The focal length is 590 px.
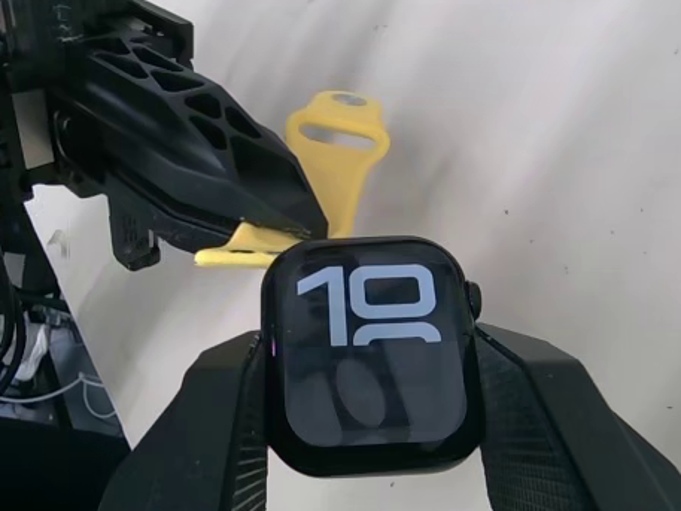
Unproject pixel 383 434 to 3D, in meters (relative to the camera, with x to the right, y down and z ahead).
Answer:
(0.006, 0.026, 0.086)

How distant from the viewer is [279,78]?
0.911 feet

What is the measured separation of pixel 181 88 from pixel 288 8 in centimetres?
18.3

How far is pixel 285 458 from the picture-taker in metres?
0.087

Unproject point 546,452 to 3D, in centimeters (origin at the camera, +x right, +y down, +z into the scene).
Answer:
(2.4, 2.3, 6.8)

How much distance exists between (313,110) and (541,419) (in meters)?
0.116

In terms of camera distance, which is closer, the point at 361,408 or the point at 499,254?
the point at 361,408

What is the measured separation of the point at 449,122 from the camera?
0.203 meters

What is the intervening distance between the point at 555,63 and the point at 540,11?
2.1 centimetres

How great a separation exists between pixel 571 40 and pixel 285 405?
0.148m

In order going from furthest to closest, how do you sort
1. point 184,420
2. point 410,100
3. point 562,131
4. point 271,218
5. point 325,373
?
point 410,100, point 562,131, point 271,218, point 325,373, point 184,420

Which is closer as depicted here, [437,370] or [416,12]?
[437,370]

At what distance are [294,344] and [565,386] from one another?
40mm

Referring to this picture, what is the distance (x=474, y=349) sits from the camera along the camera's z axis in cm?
9.4

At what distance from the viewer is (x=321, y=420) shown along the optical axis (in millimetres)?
87

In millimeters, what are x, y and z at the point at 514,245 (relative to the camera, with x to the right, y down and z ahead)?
(50, -3, 174)

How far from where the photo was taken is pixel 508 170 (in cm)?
18.2

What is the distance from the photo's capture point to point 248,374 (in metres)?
0.081

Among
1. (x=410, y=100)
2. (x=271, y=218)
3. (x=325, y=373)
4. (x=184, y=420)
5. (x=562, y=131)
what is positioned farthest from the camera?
(x=410, y=100)

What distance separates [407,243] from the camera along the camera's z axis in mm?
100

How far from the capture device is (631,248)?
152 mm
